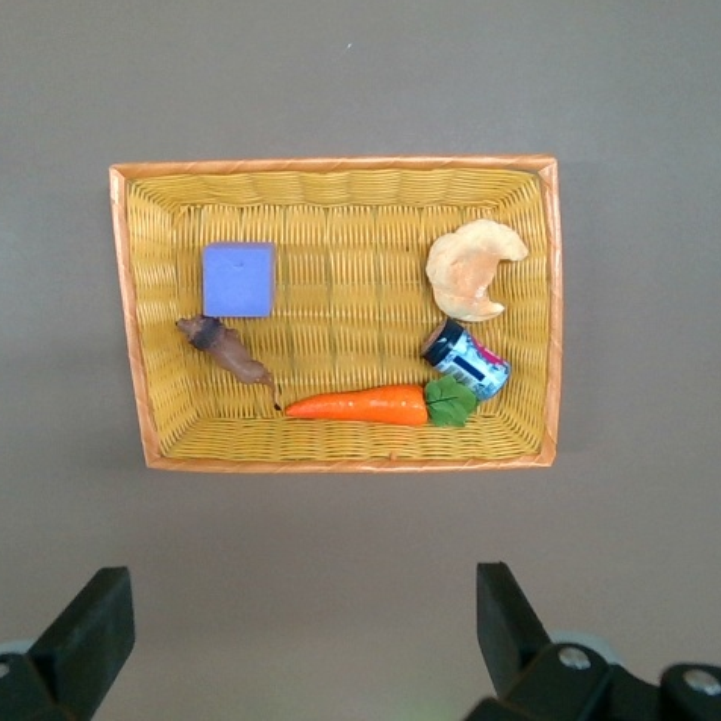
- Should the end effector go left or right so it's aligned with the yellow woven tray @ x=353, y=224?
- right
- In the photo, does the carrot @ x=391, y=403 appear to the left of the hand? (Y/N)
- N
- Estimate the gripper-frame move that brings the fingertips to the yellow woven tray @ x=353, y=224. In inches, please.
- 0.9 inches right, then 5.6 inches up, then 16.6 inches forward
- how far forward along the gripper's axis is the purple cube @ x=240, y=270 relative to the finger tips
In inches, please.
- 14.7 inches
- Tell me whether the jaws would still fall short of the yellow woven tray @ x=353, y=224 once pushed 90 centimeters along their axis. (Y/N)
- N
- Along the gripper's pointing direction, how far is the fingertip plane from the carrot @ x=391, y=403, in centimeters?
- 40.4 centimeters
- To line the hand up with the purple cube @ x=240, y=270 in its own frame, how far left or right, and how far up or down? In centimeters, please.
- 8.0 centimeters left, then 9.7 centimeters up
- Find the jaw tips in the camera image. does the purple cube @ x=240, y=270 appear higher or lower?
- higher
